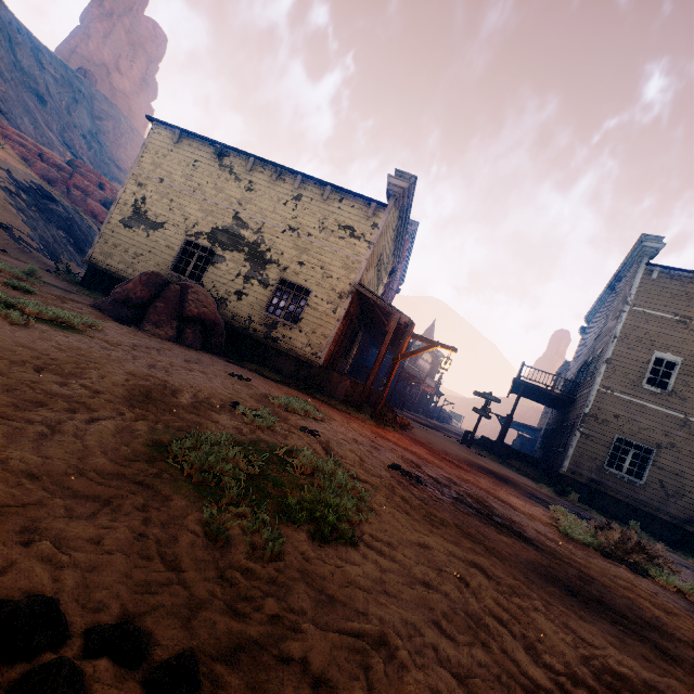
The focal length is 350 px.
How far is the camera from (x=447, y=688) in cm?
153

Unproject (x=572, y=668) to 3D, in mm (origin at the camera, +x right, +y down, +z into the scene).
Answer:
(1368, 1954, 2109)

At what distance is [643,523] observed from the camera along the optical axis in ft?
45.8

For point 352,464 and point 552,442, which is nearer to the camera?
point 352,464

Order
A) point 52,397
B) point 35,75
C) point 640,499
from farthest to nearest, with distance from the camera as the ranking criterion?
1. point 35,75
2. point 640,499
3. point 52,397

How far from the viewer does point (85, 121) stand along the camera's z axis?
5541 centimetres

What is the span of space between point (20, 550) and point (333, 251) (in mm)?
12045

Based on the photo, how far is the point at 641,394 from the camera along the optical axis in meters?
14.9

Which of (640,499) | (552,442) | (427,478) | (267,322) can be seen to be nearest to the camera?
(427,478)

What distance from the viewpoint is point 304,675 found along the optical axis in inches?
52.3

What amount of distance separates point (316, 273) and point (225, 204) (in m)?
4.49

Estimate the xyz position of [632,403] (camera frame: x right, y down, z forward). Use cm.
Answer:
(1227, 245, 1491)

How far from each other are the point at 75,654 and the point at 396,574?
1917 mm

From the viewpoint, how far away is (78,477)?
1.93 meters

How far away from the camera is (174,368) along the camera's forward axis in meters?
6.09

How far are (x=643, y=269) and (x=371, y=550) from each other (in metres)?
19.5

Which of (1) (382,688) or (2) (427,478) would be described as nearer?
(1) (382,688)

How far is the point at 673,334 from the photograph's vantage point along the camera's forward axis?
14.9m

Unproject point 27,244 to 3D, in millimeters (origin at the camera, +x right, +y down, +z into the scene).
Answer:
(-14869, -4771, 16156)

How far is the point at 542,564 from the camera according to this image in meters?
4.08

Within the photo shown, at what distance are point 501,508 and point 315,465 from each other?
456 centimetres

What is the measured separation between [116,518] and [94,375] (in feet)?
8.77

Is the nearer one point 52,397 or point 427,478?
point 52,397
